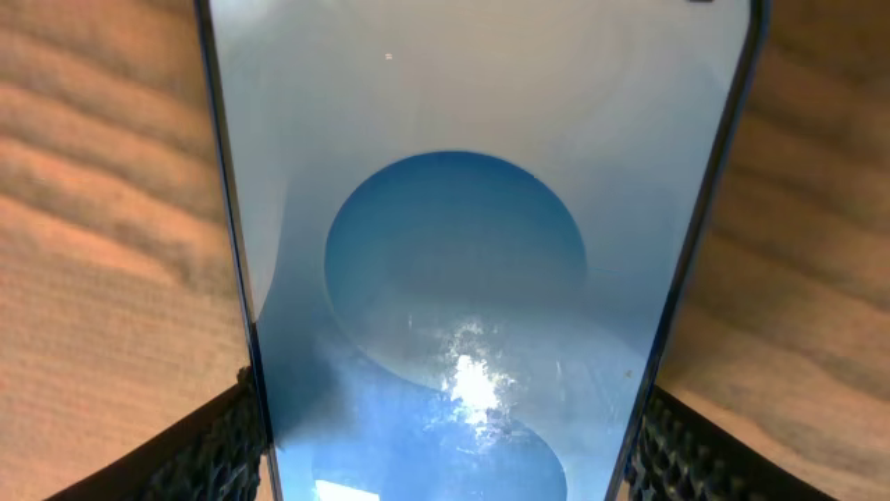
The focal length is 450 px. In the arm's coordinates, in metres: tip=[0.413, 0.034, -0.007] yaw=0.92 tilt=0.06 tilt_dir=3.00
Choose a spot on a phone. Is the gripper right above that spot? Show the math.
Phone: at (474, 144)
Where the gripper would land: (443, 411)
Offset right in the image ≈ 0.004 m
Offset up in the image ≈ 0.057 m
Image right, in the arm's axes = (cos(yaw), sin(yaw)) = (cos(0.92), sin(0.92)) = (0.606, 0.796)
Image up, in the arm's axes = (-sin(yaw), cos(yaw)) = (-0.796, 0.606)
Move = offset right × image right + offset up × image up = 0.004 × (0.606, 0.796) + 0.057 × (-0.796, 0.606) = (-0.043, 0.038) m
New position = tip + move = (0.413, 0.034) + (-0.043, 0.038) = (0.370, 0.072) m
Distance to move = √((-0.043)² + 0.038²) = 0.057 m
Lined up (within 0.02 m)? 0.057 ≥ 0.02, so no
